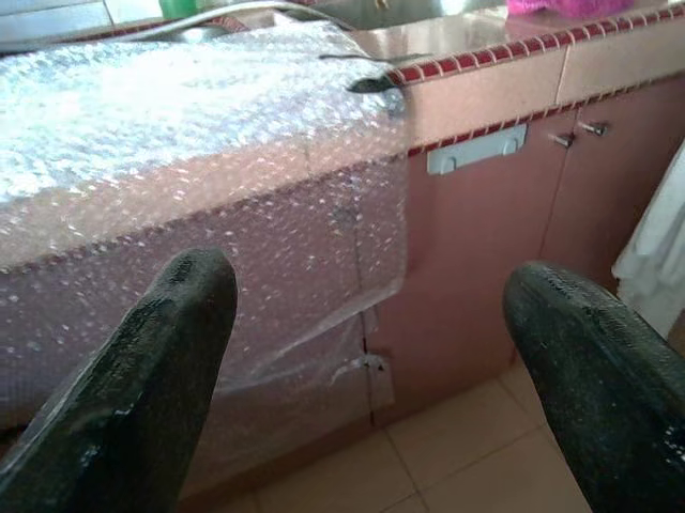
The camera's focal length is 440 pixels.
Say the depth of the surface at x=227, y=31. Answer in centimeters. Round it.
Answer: 68 centimeters
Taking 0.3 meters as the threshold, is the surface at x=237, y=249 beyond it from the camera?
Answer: yes
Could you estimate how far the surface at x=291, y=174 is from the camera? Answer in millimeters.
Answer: 365 millimeters
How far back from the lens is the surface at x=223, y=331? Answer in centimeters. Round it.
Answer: 9 centimeters
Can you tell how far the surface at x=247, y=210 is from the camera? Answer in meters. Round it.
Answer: 0.37 meters
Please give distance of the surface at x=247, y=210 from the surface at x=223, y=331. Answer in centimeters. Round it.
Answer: 29 centimeters
